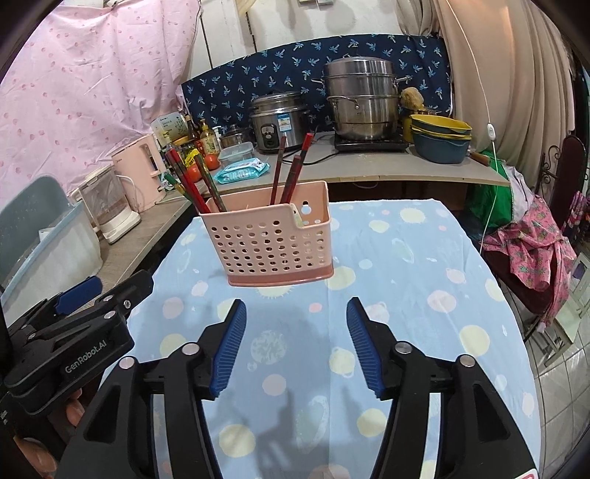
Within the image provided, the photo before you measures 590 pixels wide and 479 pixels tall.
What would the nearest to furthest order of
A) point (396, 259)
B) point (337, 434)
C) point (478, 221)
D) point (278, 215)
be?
point (337, 434) → point (278, 215) → point (396, 259) → point (478, 221)

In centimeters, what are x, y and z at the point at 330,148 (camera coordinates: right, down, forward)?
(13.7, -40.6, 86.8)

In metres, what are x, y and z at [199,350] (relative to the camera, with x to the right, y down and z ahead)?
(-0.035, 0.037, 0.071)

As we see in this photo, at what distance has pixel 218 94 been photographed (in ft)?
3.283

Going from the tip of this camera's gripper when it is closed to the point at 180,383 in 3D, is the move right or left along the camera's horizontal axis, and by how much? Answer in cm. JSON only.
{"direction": "left", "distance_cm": 3.7}

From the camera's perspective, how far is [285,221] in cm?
30.3

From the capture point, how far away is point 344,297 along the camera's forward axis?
0.332 m

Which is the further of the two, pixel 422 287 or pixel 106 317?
pixel 422 287

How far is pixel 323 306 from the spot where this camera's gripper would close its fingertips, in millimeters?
206

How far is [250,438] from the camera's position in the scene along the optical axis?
190 mm

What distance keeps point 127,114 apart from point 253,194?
90.7 cm

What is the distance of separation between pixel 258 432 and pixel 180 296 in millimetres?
277

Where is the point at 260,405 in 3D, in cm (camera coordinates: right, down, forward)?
(-4.3, 18.9, 22.3)

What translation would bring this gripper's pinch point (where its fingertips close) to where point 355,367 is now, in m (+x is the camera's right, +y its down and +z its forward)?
(0.071, 0.110, 0.115)

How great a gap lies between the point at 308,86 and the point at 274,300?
1.052m

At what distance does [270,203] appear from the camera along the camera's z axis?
34.4 cm

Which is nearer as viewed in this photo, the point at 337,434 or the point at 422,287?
the point at 337,434

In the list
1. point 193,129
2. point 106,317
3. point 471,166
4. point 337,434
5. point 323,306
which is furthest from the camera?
point 193,129

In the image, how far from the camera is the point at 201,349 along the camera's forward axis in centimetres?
7.2

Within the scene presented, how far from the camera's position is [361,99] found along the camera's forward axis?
2.098ft

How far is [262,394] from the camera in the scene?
235mm

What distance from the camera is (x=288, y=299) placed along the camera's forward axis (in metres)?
0.345

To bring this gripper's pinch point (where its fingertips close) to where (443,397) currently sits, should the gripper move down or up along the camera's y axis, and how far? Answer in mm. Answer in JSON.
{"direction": "down", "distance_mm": 19}

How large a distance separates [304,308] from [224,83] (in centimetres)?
121.8

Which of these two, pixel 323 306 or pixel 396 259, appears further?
pixel 396 259

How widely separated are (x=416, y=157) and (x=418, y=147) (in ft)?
0.130

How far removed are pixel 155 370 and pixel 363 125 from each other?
0.853 m
